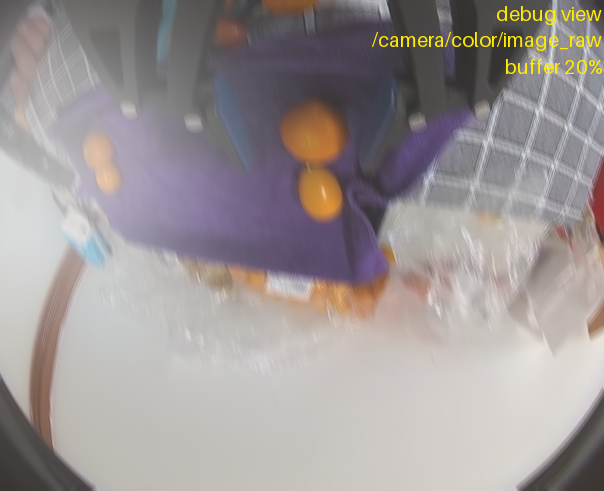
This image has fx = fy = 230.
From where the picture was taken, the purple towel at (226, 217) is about 23.9 centimeters away.
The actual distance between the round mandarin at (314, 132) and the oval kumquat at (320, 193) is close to 4.9 centimeters.
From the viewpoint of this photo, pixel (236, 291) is 33.3 centimeters away.
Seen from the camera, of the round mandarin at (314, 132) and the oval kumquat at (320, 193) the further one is the oval kumquat.
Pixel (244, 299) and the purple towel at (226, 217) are 14.3 centimeters apart.
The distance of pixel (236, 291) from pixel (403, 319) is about 23.4 centimeters.
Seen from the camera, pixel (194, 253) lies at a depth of 26.2 centimeters.
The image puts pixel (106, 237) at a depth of 34.5 centimeters.
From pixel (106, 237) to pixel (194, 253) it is 27.2 centimeters.
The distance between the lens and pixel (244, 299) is 33.2 centimeters.
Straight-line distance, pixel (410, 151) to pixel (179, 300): 36.8 centimeters.
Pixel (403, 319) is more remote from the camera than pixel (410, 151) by 15.2 centimeters.
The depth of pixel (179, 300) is 33.3 centimeters.
